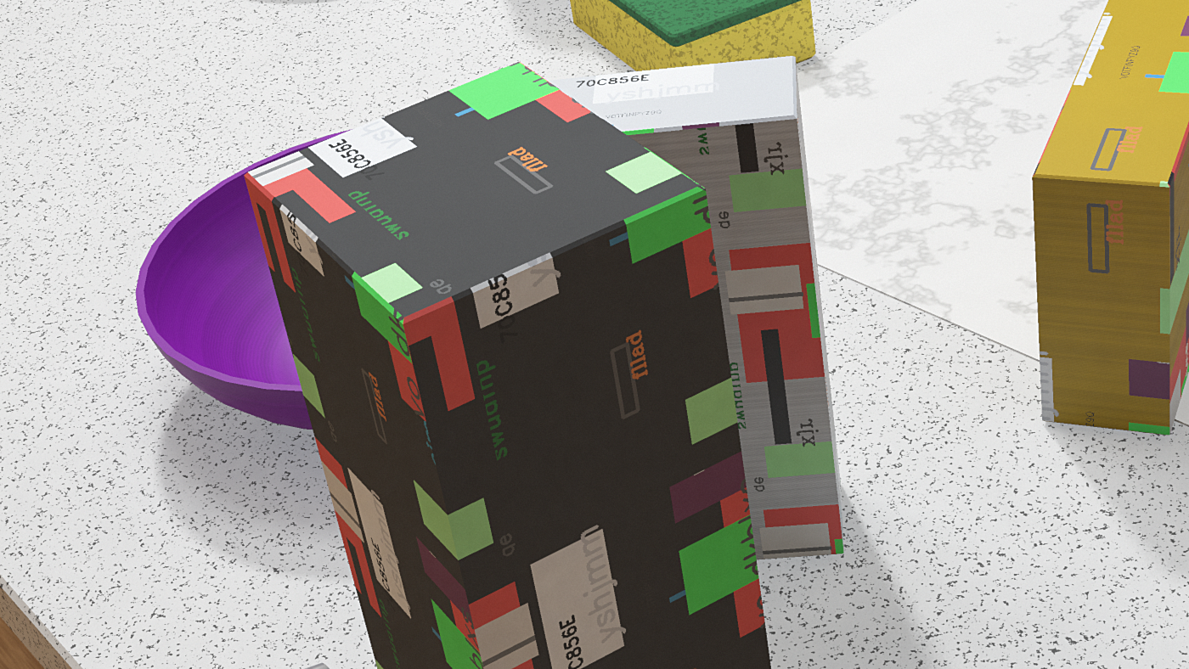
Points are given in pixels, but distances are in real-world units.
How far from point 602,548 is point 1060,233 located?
257 millimetres

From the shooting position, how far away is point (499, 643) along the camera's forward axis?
485mm

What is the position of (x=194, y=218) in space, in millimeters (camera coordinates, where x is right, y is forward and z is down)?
(-148, 837, -43)

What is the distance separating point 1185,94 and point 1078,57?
8.87 inches

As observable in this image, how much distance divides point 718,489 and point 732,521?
0.011 meters

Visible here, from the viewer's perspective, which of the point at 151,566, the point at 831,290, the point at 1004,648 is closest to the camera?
the point at 1004,648

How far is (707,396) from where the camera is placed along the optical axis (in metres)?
0.485

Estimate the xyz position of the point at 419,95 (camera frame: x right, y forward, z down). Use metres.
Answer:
(-0.077, 0.987, -0.105)

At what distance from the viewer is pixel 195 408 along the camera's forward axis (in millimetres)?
813

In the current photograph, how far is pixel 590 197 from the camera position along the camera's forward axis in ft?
1.516

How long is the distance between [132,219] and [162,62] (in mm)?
143

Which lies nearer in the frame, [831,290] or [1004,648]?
[1004,648]

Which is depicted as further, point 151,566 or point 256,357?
point 256,357

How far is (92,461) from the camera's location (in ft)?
2.609

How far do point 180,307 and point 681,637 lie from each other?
355 mm

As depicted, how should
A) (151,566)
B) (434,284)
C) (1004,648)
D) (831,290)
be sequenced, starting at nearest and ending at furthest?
(434,284) → (1004,648) → (151,566) → (831,290)

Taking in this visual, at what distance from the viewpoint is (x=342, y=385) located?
0.492 metres

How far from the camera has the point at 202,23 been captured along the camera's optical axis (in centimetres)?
108.1

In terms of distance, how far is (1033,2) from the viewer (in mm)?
974

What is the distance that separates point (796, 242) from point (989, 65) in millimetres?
331

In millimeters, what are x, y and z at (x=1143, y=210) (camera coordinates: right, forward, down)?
(164, 674, -37)

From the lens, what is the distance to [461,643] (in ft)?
1.616

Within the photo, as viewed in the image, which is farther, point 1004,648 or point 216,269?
point 216,269
